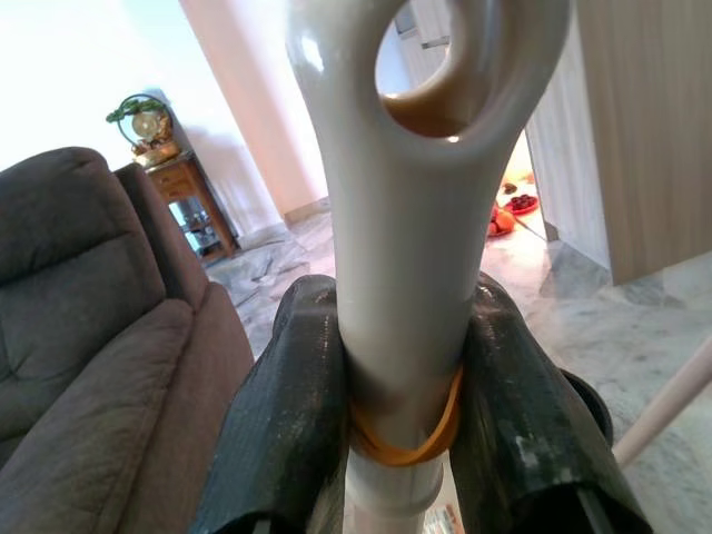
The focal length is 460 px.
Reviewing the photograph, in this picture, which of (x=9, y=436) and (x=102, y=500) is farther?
(x=9, y=436)

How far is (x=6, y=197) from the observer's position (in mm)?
882

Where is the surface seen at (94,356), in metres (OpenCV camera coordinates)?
(-0.544, 0.184, 0.916)

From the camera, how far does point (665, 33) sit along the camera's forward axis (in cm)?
107.5

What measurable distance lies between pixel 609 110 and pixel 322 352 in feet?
4.282

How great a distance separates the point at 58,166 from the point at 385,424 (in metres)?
1.063

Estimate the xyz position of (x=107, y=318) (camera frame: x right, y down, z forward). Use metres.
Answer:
(-0.519, 0.107, 0.920)

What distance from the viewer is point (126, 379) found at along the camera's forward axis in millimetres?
816

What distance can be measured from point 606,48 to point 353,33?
127.6 centimetres

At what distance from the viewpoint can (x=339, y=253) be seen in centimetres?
6.3

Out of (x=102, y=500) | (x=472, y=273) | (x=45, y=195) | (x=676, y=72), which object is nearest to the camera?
(x=472, y=273)

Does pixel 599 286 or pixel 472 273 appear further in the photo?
pixel 599 286

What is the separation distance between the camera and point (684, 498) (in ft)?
2.673

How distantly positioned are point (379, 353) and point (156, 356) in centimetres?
89.1

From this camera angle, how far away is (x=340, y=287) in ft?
0.216

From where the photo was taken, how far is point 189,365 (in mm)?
904

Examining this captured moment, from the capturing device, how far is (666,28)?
3.511 feet

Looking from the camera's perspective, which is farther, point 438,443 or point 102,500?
point 102,500

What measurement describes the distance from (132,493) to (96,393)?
252 mm

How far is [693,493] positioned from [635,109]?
87.5cm

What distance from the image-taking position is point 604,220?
1.239 meters

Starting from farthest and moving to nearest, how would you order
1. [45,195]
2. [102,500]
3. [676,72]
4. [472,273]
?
[676,72] → [45,195] → [102,500] → [472,273]

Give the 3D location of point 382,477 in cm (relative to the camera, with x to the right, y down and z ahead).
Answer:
(0.4, 4.0, 8.5)
